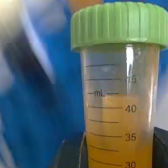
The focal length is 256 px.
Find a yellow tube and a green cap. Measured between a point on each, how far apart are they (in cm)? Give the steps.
Yellow tube: at (120, 153), depth ≈ 8.4 cm
Green cap: at (120, 25), depth ≈ 7.5 cm
Gap across the image ≈ 3.9 cm
Depth gap = 8.4 − 7.5 = 0.9 cm
Straight-line distance = √(gap across the image² + depth gap²) = √(3.9² + 0.9²) = 4.0 cm
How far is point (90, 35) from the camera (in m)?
0.079
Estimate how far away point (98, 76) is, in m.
0.083
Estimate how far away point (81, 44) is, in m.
0.082
